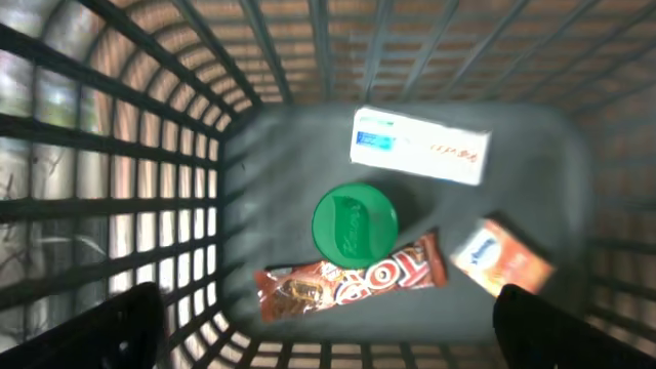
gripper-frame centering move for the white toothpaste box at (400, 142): Right by 69 mm and down by 34 mm
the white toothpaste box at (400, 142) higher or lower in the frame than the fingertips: Higher
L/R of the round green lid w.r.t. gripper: Right
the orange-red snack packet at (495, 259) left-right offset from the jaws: Right by 153 mm
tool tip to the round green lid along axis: 139 mm
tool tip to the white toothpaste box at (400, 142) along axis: 238 mm
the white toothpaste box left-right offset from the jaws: Right by 69 mm
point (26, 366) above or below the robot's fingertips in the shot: Below
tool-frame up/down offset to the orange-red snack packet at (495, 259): Down by 124 mm
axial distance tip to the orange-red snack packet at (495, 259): 173 mm
